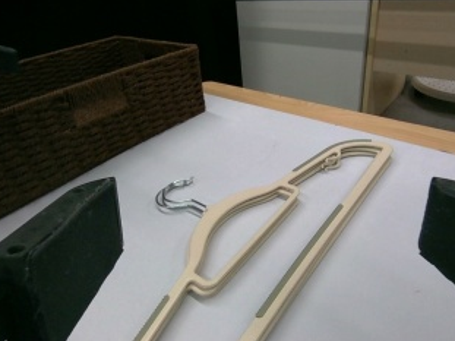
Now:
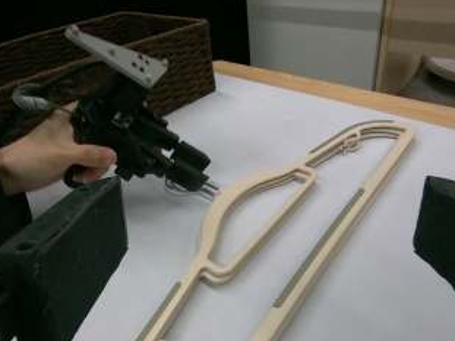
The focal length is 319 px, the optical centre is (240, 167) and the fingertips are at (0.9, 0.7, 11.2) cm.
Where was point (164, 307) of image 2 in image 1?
[152, 319]
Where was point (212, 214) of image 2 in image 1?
[201, 230]
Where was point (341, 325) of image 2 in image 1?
[320, 333]
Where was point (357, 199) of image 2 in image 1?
[336, 215]
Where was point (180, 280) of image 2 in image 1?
[169, 293]
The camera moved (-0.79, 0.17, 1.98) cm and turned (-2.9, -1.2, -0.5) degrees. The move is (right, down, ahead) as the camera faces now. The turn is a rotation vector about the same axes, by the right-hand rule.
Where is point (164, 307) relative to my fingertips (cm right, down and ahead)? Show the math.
Same point in image 1: (152, 319)
Lens distortion: small
Corrected for the turn = (152, 319) rotated by (2.9, 1.2, 0.5) degrees = (160, 298)
Parallax in y = 298 − 307 = -9 px, too small to triangulate
Depth ≈ 24.0 cm
Right of the camera = (x − centre x) × depth ÷ focal length = (164 − 240) × 24.0 ÷ 319 = -5.7 cm
Down from the camera = (y − centre y) × depth ÷ focal length = (307 − 167) × 24.0 ÷ 319 = 10.5 cm
Offset = (right, down, depth) − fingertips = (-5.7, 10.5, 24.0) − (0.9, 0.7, 11.2) = (-6.6, 9.8, 12.8) cm
Between the fingers? no
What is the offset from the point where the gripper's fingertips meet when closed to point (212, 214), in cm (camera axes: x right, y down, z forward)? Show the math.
Same point in image 1: (201, 230)
Lens distortion: small
Corrected for the turn = (201, 230) rotated by (2.9, 1.2, 0.5) degrees = (208, 213)
Parallax in x = 208 − 212 = -4 px, too small to triangulate
Depth ≈ 31.4 cm
Right of the camera = (x − centre x) × depth ÷ focal length = (212 − 240) × 31.4 ÷ 319 = -2.8 cm
Down from the camera = (y − centre y) × depth ÷ focal length = (214 − 167) × 31.4 ÷ 319 = 4.6 cm
Offset = (right, down, depth) − fingertips = (-2.8, 4.6, 31.4) − (0.9, 0.7, 11.2) = (-3.7, 3.9, 20.2) cm
Between the fingers? no
